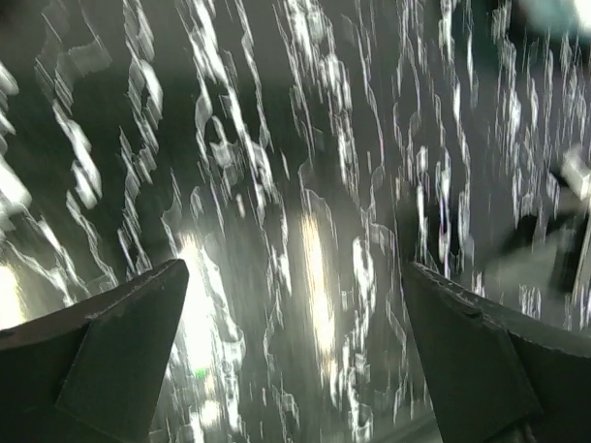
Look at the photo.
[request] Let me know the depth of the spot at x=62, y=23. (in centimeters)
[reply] It's 27.2 cm away.
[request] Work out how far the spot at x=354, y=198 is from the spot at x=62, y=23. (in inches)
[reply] The distance is about 11.3 in.
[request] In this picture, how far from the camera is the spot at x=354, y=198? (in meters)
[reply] It's about 0.396 m away.
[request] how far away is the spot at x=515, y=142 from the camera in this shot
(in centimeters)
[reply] The camera is 53.5 cm from the spot at x=515, y=142.
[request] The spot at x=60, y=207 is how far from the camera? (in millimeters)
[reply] Around 270 mm.
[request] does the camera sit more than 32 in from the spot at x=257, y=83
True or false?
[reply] False.
